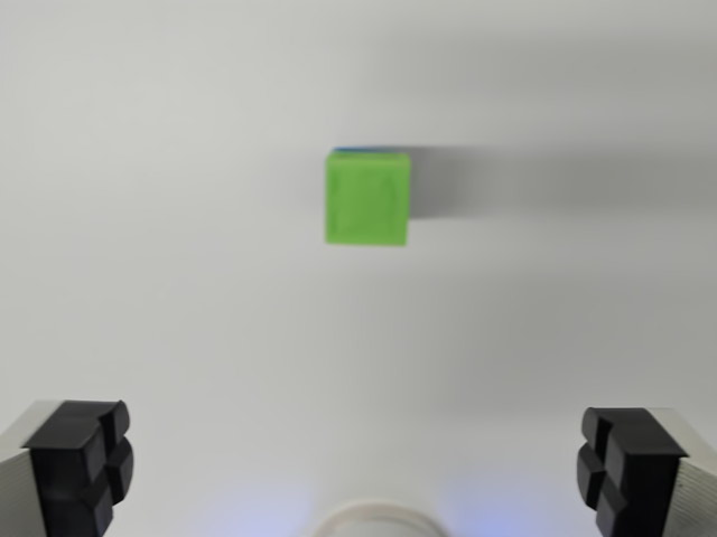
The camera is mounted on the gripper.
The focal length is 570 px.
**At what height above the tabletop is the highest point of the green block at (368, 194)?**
10.5 centimeters

